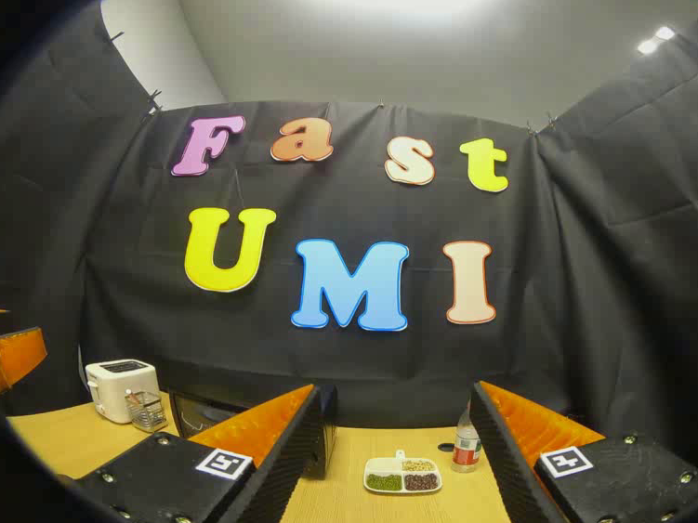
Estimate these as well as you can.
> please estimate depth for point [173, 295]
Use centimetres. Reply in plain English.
The camera is 84.9 cm from point [173, 295].
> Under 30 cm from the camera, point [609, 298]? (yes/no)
no
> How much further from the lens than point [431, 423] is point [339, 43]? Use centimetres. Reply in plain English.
The gap is 84.3 cm.
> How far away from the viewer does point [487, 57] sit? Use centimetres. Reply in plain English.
Estimated at 128.7 cm.
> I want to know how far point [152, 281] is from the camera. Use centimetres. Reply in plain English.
Roughly 86.0 cm.
